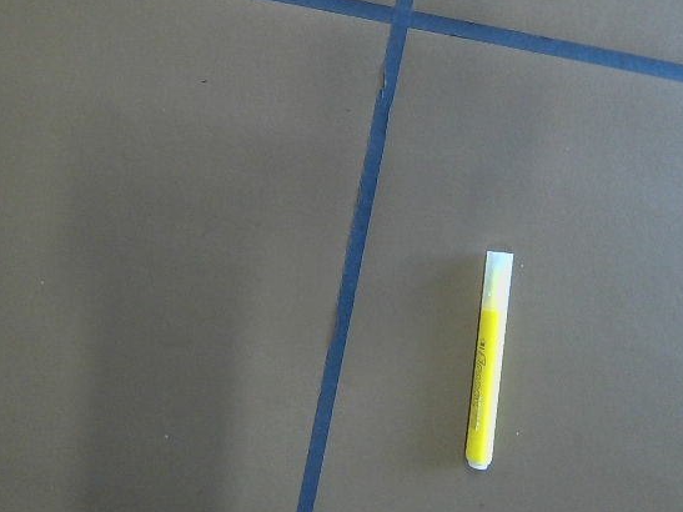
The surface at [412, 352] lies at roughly 35.7cm from the camera.
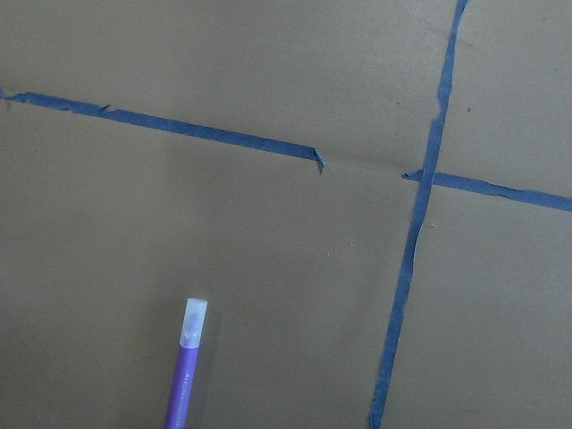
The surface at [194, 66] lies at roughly 33.7cm from the camera.
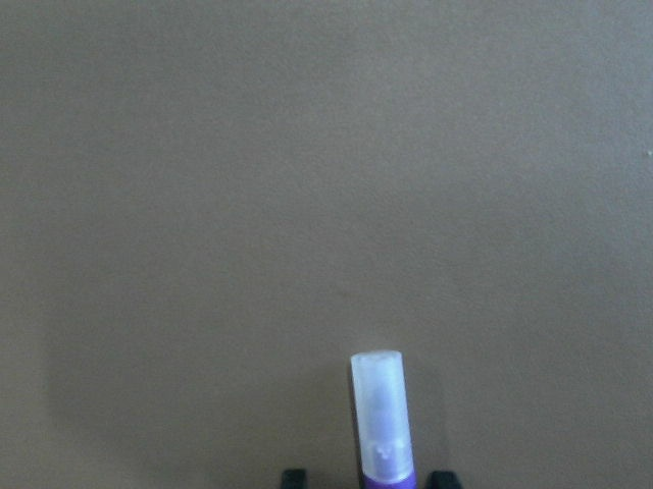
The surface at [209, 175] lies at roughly 15.4cm from the camera.
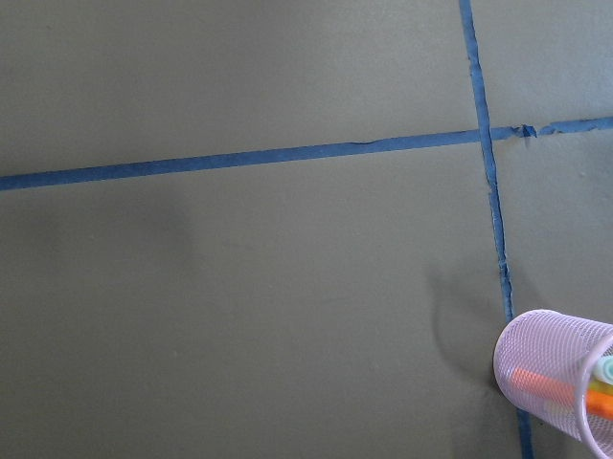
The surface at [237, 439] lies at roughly 32.5cm from the camera.
